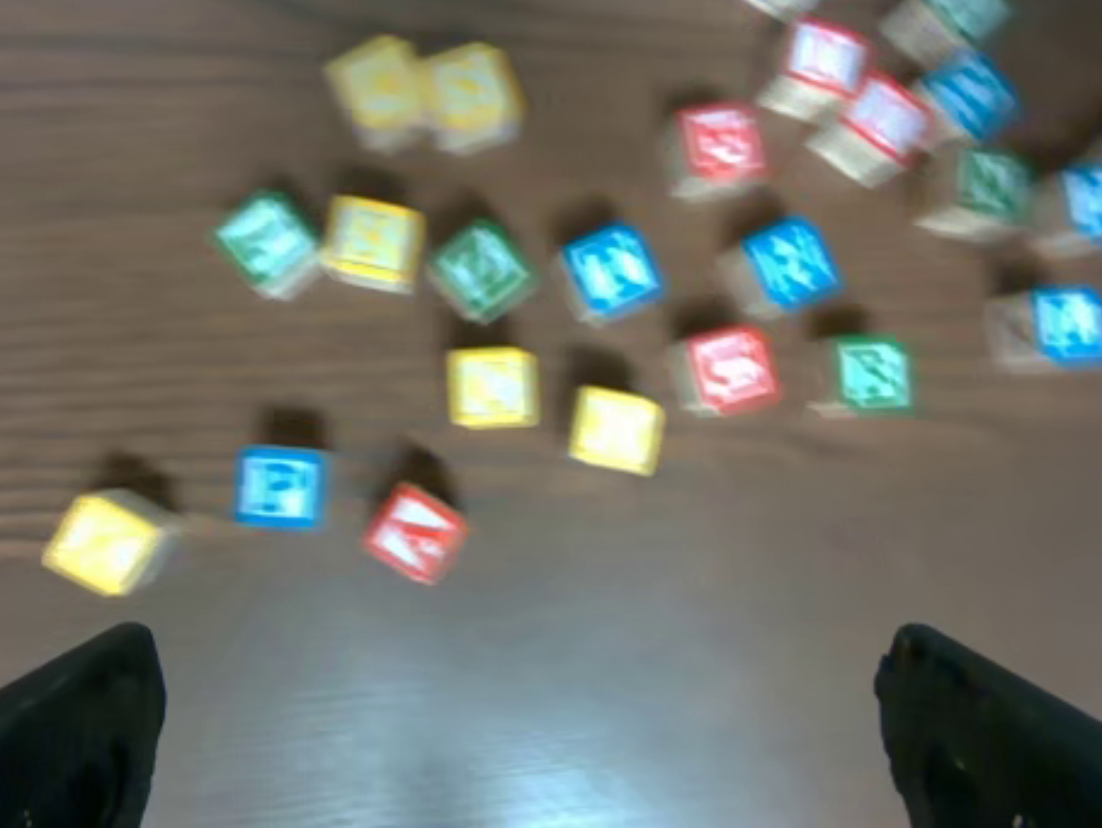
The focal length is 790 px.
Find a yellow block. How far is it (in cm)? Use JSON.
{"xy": [493, 389], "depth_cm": 32.2}
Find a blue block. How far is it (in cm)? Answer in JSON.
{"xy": [282, 474], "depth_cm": 31.1}
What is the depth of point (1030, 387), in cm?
37.6
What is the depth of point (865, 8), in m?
0.38
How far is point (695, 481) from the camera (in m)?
0.36
